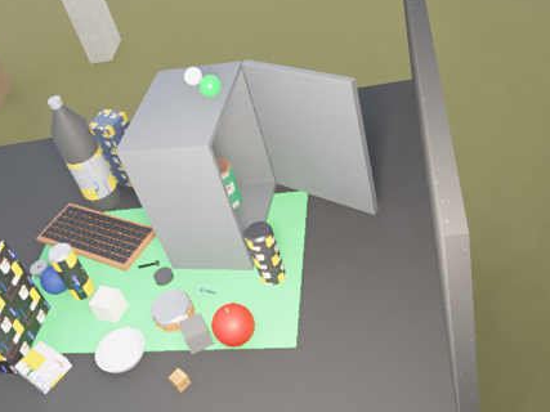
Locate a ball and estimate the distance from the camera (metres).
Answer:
[52, 281], 1.394 metres

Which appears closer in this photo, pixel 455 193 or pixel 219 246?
pixel 455 193

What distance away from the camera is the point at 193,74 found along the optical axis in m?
1.284

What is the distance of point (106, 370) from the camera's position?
1220mm

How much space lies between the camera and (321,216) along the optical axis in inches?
56.73

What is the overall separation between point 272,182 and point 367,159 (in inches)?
11.36

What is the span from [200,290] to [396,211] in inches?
16.87

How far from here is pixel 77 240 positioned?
1534 mm

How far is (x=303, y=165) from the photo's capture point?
1.437 metres

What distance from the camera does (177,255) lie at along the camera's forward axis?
1.384 metres

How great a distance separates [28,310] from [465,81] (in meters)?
2.016

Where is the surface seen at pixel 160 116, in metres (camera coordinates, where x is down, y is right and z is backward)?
(-0.171, -0.218, -1.254)

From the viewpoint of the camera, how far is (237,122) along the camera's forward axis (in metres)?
1.431

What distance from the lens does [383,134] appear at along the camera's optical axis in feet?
5.231

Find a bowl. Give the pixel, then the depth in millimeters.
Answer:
(120,350), 1283 millimeters

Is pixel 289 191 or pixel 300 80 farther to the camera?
pixel 289 191

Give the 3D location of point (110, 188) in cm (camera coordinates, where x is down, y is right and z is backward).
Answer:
(-4.3, -40.2, -159.8)

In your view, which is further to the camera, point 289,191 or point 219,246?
point 289,191

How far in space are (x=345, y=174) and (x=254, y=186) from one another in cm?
25.4

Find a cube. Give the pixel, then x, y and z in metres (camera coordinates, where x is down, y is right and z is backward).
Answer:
(196, 332), at (0.233, -0.144, -1.222)
